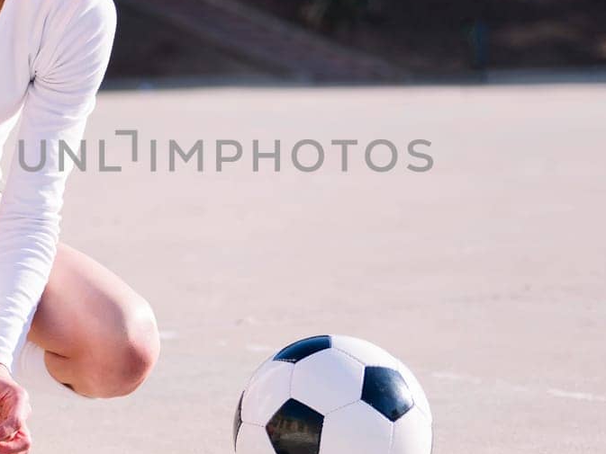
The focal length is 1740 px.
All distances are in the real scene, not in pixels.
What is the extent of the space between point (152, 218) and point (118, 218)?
0.60 ft

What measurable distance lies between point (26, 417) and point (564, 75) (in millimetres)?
24969

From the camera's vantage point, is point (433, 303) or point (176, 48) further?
point (176, 48)

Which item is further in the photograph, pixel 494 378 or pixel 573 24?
pixel 573 24

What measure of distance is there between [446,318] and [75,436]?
206cm

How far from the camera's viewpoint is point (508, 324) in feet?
20.3

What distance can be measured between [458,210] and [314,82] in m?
16.4

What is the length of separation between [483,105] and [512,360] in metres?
14.1

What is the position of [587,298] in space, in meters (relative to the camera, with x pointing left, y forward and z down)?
(-1.09, 6.74, 0.27)

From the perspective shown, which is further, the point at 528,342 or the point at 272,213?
the point at 272,213

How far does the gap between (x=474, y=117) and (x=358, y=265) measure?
32.8ft

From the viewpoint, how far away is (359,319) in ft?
20.4

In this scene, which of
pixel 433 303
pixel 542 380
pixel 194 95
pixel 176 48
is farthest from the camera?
pixel 176 48

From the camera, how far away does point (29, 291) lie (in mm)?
3557

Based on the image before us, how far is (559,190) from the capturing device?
34.8ft

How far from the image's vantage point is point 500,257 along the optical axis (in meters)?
7.82

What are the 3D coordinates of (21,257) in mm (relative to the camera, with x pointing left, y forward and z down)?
(583, 3579, 64)

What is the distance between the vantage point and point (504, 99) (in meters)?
20.7

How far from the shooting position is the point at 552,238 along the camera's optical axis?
8.43 meters

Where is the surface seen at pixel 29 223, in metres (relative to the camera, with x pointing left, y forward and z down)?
(0.57, 3.61, -0.01)

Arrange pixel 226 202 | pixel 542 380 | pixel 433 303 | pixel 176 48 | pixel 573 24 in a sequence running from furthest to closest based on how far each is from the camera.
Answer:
pixel 573 24, pixel 176 48, pixel 226 202, pixel 433 303, pixel 542 380

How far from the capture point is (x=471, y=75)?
27.7 meters

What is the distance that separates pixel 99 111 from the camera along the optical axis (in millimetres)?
17933
